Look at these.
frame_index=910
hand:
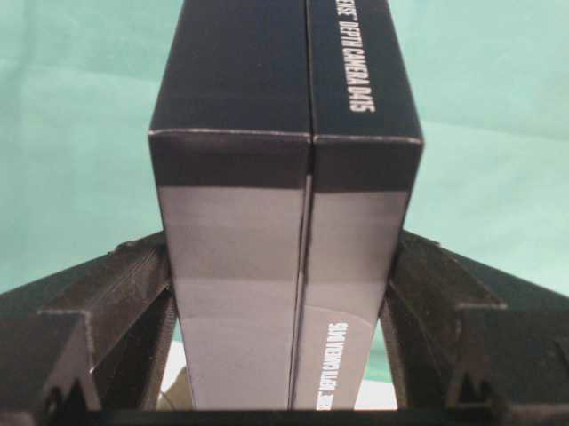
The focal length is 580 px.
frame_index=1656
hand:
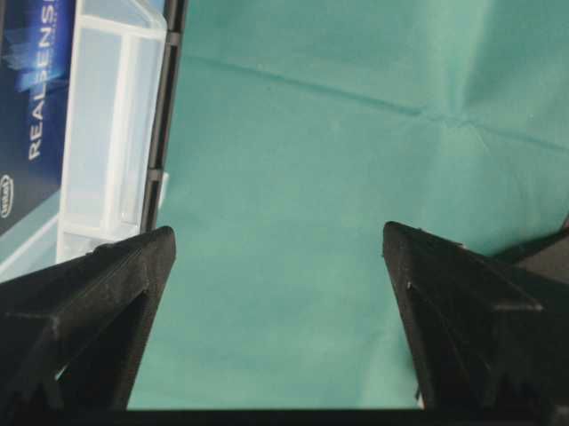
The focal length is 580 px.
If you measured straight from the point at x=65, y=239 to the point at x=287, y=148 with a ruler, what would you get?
18.2 cm
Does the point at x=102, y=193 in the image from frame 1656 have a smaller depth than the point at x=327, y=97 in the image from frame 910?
No
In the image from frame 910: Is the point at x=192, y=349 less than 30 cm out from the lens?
Yes
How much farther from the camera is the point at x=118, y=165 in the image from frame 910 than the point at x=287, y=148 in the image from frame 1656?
10.5 cm
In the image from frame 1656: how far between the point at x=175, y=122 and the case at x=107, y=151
16.8 cm
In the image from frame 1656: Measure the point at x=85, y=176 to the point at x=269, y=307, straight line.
22.5 cm
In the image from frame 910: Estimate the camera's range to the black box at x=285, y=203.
10.6 cm
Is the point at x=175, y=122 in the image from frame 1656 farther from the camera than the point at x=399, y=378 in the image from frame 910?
Yes
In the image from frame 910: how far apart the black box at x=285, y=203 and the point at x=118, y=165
38.1 cm
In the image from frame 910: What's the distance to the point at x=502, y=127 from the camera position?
43.2 cm
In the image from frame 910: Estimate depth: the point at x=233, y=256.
12.0 cm
